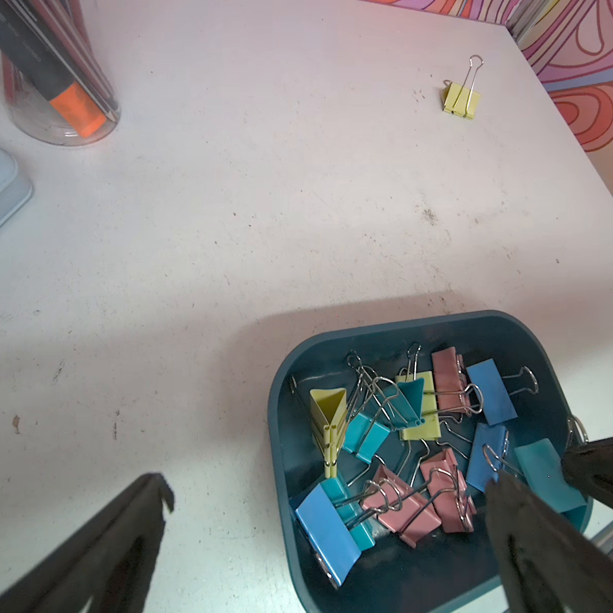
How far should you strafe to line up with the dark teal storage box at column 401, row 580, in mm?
Right 52 millimeters.

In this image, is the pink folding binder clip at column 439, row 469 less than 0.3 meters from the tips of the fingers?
Yes.

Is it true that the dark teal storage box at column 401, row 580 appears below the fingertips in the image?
Yes.

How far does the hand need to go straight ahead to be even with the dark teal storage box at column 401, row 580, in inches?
Approximately 2.5 inches.

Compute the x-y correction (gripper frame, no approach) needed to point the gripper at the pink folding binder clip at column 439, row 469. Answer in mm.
Right 86 millimeters, then down 132 millimeters.

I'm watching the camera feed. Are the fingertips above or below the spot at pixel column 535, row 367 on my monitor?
Below.

